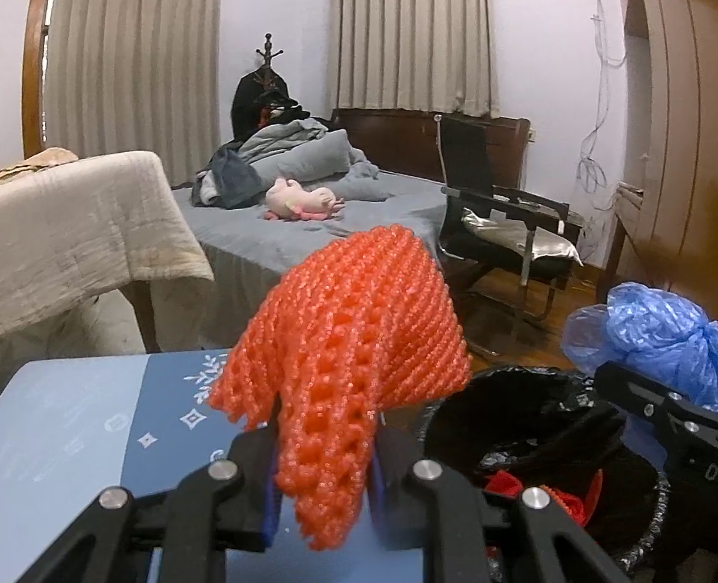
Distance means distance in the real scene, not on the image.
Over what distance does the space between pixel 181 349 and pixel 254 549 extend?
82.7cm

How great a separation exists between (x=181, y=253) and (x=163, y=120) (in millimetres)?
2349

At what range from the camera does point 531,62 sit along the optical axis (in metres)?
2.053

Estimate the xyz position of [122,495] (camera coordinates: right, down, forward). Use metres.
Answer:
(-0.050, 0.044, 0.056)

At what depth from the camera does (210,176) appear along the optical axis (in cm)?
168.4

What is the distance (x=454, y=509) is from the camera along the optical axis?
63 millimetres

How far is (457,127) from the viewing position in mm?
1410

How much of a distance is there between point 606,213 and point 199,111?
126.91 inches

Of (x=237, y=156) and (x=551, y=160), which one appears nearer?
(x=237, y=156)

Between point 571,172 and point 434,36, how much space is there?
1.477 m

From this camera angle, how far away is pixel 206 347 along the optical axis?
139.9 centimetres

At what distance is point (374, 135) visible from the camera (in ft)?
9.771

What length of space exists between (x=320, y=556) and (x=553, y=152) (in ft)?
9.036

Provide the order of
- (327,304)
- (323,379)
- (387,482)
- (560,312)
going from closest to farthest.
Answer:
(387,482) < (323,379) < (327,304) < (560,312)

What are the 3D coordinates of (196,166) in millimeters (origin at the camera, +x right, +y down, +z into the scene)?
(-1327, -1070, 2676)

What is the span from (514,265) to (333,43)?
2877 millimetres

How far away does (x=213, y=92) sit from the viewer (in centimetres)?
255.4

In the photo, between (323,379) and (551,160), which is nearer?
(323,379)

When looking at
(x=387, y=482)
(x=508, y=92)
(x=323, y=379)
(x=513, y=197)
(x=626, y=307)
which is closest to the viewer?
(x=387, y=482)

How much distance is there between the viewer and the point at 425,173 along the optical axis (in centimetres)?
280.3

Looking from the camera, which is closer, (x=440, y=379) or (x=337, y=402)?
(x=337, y=402)

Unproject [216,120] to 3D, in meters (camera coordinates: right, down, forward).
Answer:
(-1.181, -1.501, 2.687)

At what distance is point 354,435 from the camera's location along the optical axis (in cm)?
8.6
